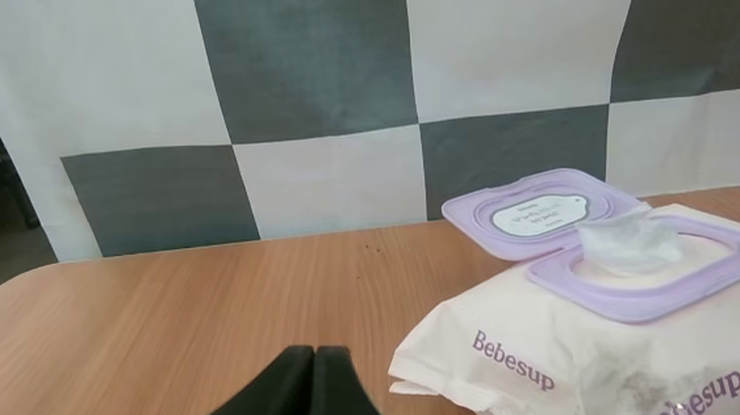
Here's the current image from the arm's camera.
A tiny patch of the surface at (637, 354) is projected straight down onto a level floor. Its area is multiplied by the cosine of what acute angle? 27°
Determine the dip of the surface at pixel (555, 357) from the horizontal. 37°
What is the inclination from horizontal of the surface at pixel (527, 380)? 72°
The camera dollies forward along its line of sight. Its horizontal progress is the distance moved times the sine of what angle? 63°
